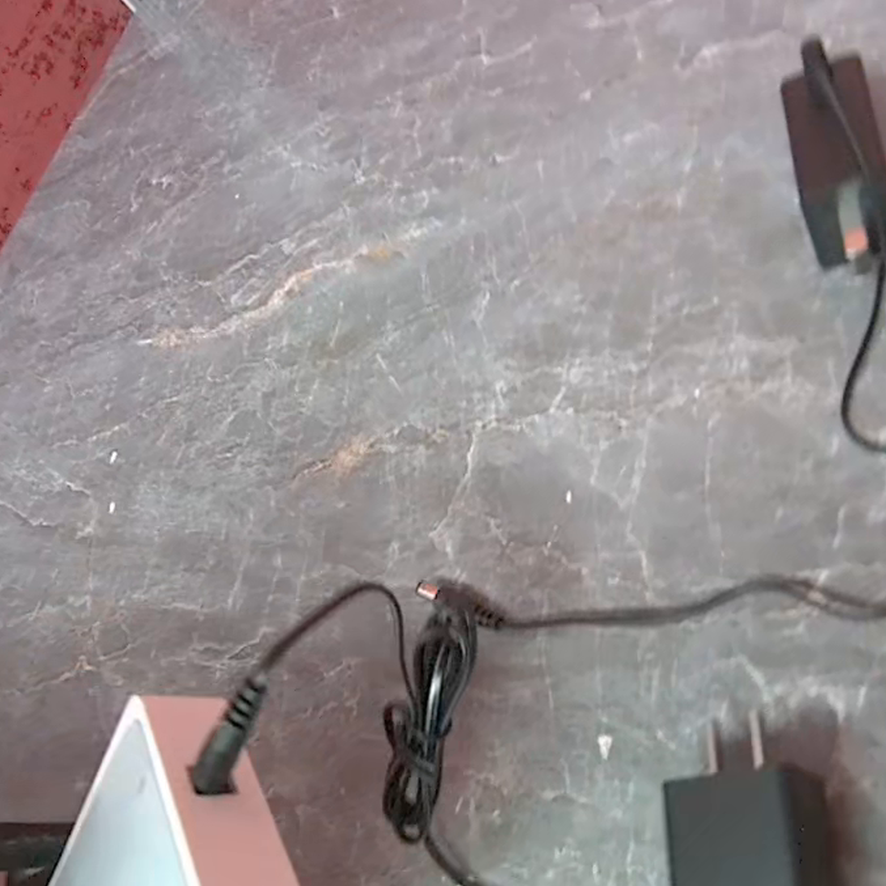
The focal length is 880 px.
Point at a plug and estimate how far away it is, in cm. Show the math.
Pixel: (749, 818)
Edge pixels: (671, 877), (835, 856)
Apparent span = √((835 - 671)² + (877 - 856)²) = 165 px
True span ≈ 3.9 cm
Distance from the camera = focal length × true span / apparent span = 880 × 3.9 / 165 = 20.8 cm
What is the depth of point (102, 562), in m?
0.41
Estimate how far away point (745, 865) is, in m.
0.21
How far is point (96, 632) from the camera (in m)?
0.39
